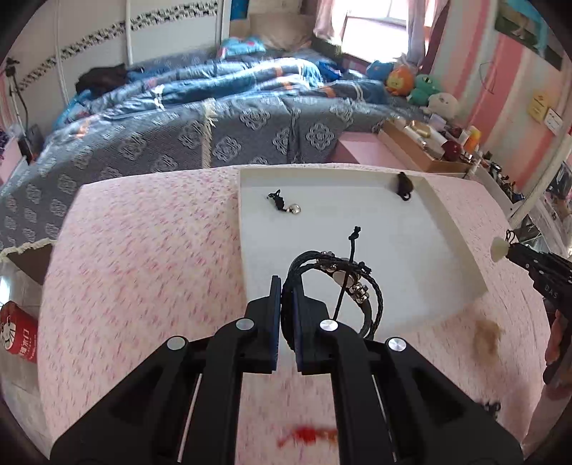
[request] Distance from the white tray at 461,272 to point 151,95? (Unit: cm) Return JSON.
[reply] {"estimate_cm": 142.0}
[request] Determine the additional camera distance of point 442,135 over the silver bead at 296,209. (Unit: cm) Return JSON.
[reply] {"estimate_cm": 31.0}
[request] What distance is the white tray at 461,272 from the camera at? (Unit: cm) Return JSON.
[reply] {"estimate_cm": 26.3}
